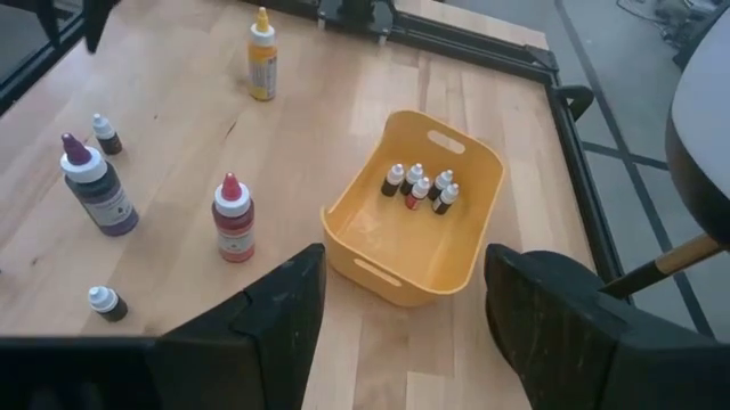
Estimate how far the yellow bottle near x=261, y=41 sits to the left or right of the gripper tips.
[A] 13cm to the right [B] 13cm to the left
Answer:
B
What forward advance puts the fingertips level with the yellow bottle near x=261, y=41?
[A] 38cm [B] 82cm
Answer:
A
